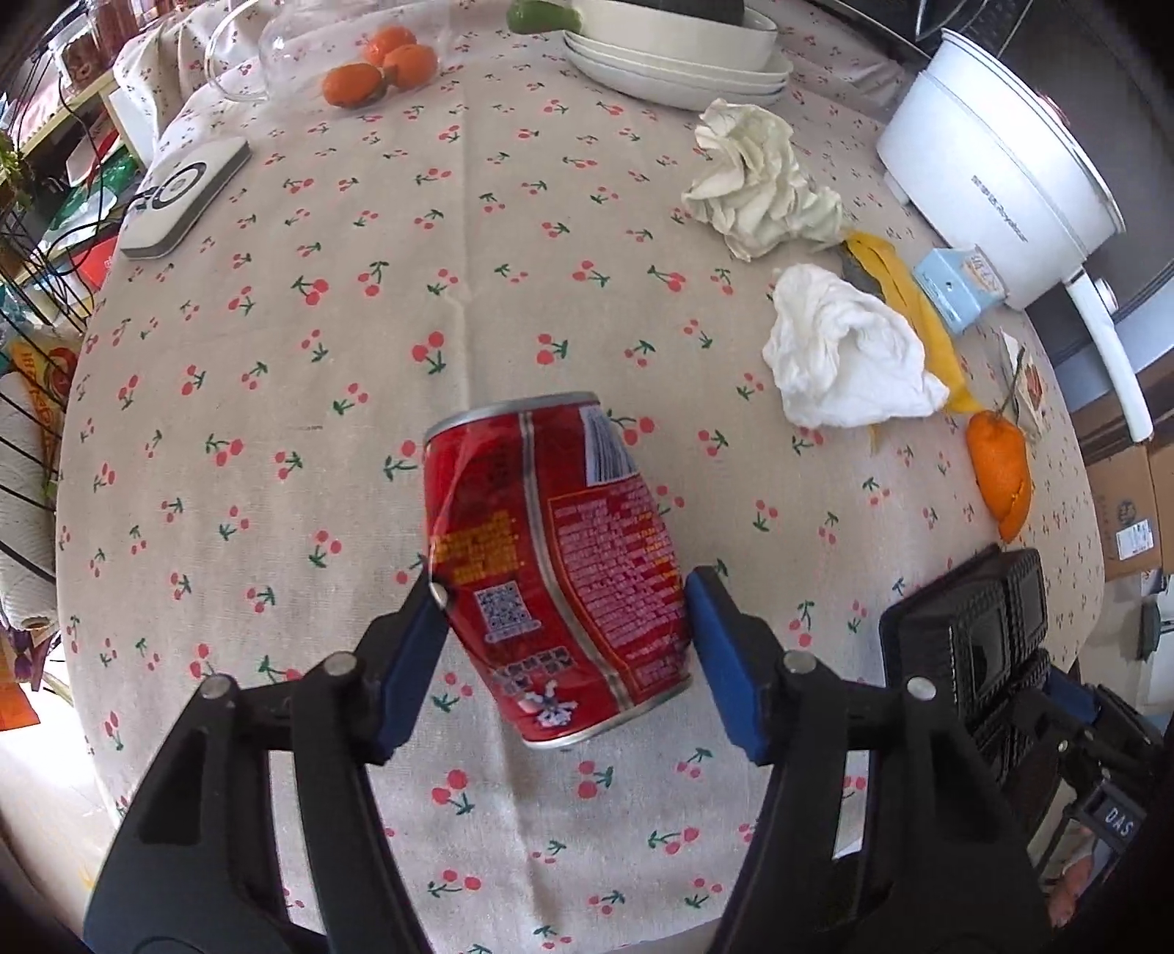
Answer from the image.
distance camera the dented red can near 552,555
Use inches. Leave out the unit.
3.8
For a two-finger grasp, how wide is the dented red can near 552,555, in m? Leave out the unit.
0.056
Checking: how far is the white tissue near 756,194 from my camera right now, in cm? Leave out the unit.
16.6
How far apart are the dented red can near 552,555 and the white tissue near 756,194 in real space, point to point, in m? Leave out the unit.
0.181
